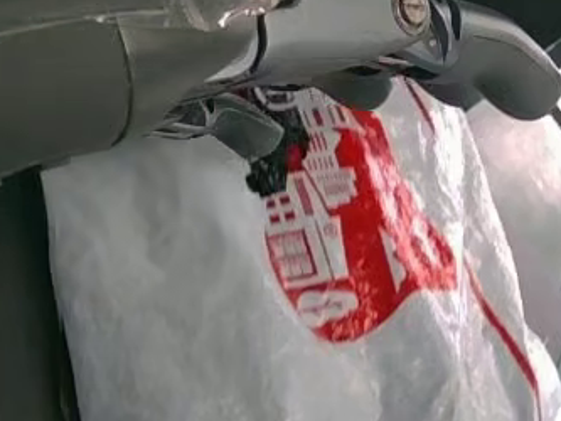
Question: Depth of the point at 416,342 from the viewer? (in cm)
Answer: Approximately 19.4 cm.

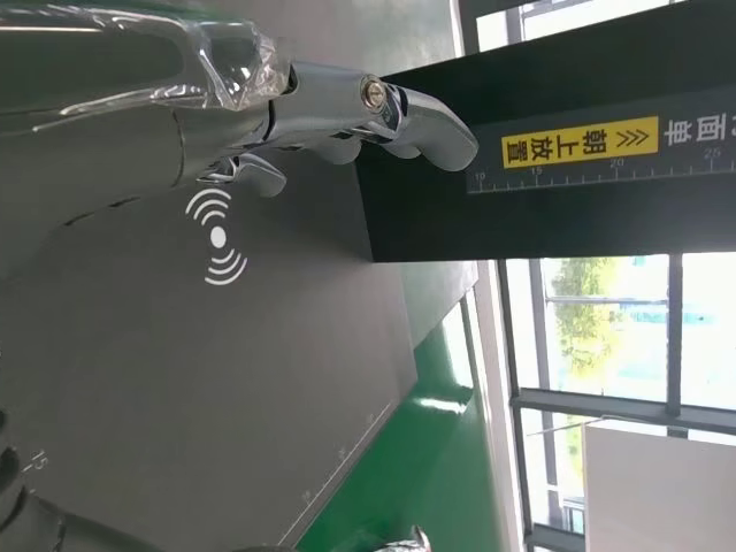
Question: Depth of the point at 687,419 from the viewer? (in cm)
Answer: Approximately 304.7 cm.

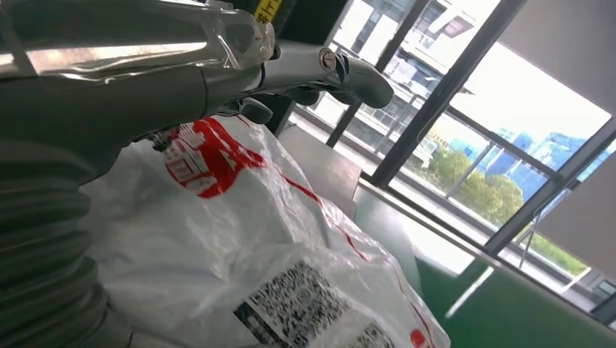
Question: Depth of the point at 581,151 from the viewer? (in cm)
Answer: Approximately 275.8 cm.

